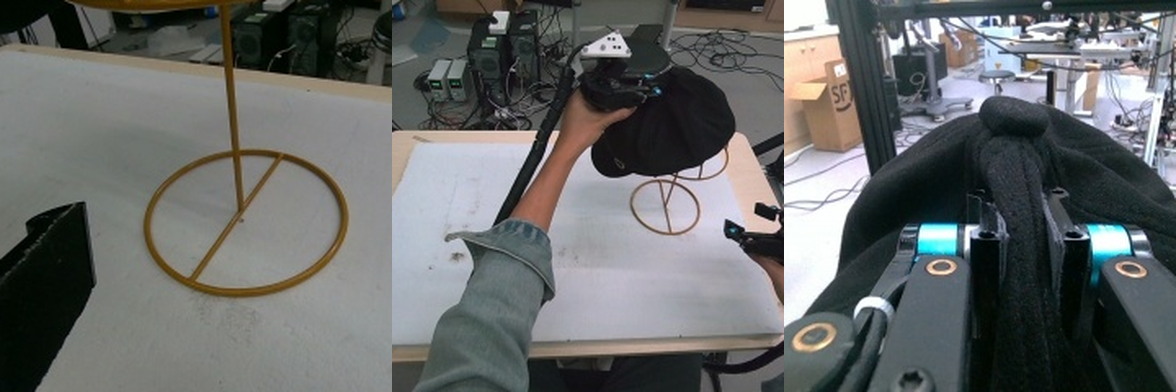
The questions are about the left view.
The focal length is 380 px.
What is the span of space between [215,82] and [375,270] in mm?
327

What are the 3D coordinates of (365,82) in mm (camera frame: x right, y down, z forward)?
(772, -520, 1666)

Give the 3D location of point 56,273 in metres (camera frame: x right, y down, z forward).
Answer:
(-0.028, 0.016, 0.078)

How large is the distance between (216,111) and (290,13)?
139.7cm

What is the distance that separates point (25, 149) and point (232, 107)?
287mm

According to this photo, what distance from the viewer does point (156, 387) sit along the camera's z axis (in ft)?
0.680

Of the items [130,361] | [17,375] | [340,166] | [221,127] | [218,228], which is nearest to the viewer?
[17,375]

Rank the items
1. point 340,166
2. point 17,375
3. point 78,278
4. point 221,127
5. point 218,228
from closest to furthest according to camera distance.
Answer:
point 17,375 → point 78,278 → point 218,228 → point 340,166 → point 221,127

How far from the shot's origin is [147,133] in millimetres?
410

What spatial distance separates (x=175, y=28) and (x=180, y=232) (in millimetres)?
2310

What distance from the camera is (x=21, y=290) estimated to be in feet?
0.218

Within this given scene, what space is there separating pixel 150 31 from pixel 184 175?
2305mm

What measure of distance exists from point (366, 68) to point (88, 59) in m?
1.559

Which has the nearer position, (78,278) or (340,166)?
(78,278)

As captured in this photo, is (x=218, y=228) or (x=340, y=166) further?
(x=340, y=166)

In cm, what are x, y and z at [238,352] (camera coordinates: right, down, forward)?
(2.5, 9.0, 21.3)

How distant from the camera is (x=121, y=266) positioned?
276mm

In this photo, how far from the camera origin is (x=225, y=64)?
0.725 feet

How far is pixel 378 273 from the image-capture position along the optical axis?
0.236m

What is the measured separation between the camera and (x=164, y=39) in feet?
7.282

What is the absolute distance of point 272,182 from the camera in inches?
12.56

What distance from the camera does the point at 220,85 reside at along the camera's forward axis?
0.472m

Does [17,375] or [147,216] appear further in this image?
[147,216]
